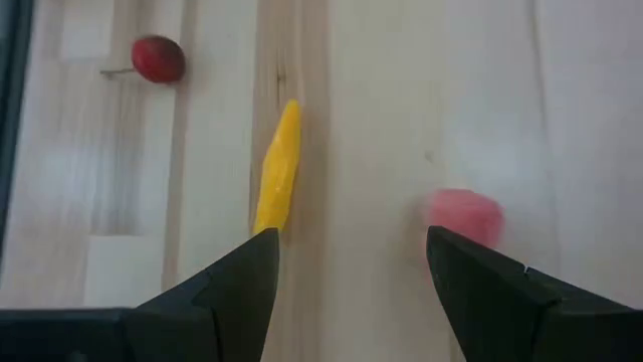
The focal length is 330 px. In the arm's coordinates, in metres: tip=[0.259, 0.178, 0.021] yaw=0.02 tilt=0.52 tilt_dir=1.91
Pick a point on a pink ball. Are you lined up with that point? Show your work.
Pink ball: pixel (463, 210)
Going straight down, the gripper lands at: (361, 235)
Offset right in the image ≈ 0.042 m
Offset up in the image ≈ 0.010 m
Image right, in the arm's axes = (cos(yaw), sin(yaw)) = (cos(0.02), sin(0.02)) = (1.000, 0.020)
Image up, in the arm's axes = (-sin(yaw), cos(yaw)) = (-0.020, 1.000)
Move = offset right * image right + offset up * image up = 0.042 * (1.000, 0.020) + 0.010 * (-0.020, 1.000) = (0.042, 0.011) m
New position = tip + move = (0.259, 0.178) + (0.042, 0.011) = (0.301, 0.189) m
Length of the move = sqrt(0.042^2 + 0.011^2) = 0.043 m
Lined up (within 0.02 m)? 0.043 >= 0.02, so no
